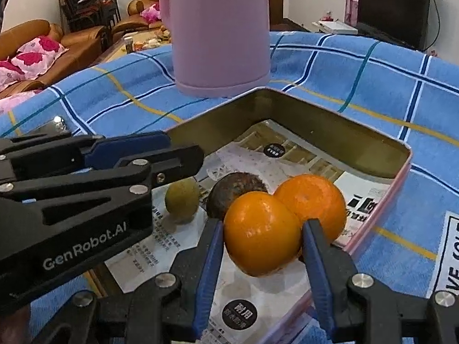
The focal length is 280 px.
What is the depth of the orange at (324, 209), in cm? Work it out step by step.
True span ~ 4.4 cm
Edges: (290, 177), (344, 227)
Span in the image = sqrt((344 - 290)**2 + (227 - 177)**2) = 74 px
Depth = focal length * true span / span in the image = 280 * 4.4 / 74 = 16.6 cm
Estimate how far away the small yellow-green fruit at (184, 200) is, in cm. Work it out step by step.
True span ~ 2.4 cm
Edges: (165, 205), (200, 197)
Span in the image = sqrt((200 - 165)**2 + (205 - 197)**2) = 36 px
Depth = focal length * true span / span in the image = 280 * 2.4 / 36 = 18.7 cm
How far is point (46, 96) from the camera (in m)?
0.307
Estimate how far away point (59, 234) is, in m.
0.060
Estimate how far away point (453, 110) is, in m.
0.276
